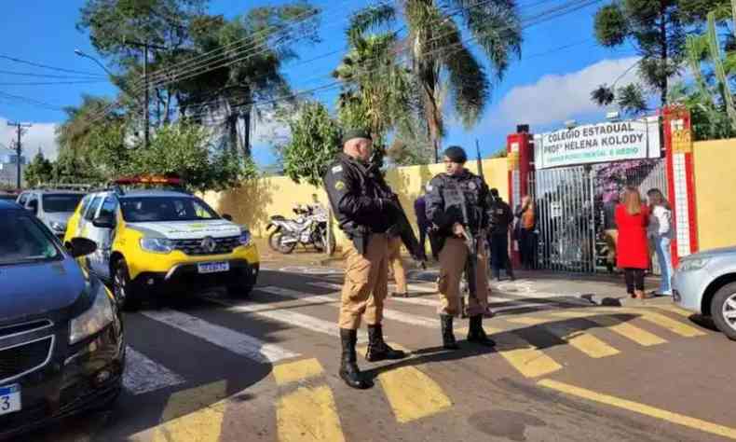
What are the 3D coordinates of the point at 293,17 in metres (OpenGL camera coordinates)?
(-4.34, 11.79, -36.41)

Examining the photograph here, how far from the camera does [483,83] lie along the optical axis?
18.2 metres

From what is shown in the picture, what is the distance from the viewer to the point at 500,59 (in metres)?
17.6

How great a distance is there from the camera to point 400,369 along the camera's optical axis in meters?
5.20

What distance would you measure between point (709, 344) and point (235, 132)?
34497 mm

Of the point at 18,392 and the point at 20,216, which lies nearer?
the point at 18,392

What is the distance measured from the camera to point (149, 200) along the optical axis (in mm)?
9242

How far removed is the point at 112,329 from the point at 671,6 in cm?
2387

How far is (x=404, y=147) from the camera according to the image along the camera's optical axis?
30.5 m

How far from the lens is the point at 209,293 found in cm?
988

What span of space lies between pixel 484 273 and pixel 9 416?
160 inches

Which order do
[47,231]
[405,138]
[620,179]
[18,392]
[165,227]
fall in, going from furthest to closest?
1. [405,138]
2. [620,179]
3. [165,227]
4. [47,231]
5. [18,392]

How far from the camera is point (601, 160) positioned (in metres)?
12.7

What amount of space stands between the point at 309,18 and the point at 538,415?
24265 millimetres

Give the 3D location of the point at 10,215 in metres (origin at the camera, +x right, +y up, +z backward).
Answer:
(-2.89, 0.04, -5.08)

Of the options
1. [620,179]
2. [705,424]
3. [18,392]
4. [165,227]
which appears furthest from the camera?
[620,179]

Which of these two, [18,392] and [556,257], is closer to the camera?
[18,392]

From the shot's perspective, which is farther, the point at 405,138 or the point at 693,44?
the point at 405,138

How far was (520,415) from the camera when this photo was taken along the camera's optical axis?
4.20 m

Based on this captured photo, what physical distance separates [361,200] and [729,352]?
155 inches

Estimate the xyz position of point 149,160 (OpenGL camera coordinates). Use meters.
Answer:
(-8.23, 2.26, -23.69)

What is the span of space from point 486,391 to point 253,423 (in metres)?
1.75

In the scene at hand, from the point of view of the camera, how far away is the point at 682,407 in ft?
14.3
